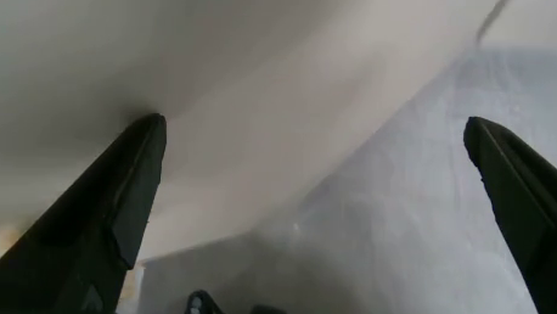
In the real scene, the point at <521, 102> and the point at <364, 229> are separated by 31.9 centimeters, point to point.
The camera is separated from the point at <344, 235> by 66.0 centimeters.
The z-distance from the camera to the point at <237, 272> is 69.7 centimeters.
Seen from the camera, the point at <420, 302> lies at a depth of 62.1 centimeters.
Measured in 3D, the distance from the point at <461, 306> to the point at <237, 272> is 36.1 centimeters.
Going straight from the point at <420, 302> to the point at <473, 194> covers 18.8 centimeters.
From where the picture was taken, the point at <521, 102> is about 61.1 centimeters away.
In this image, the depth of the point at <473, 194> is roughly 62.0 centimeters.
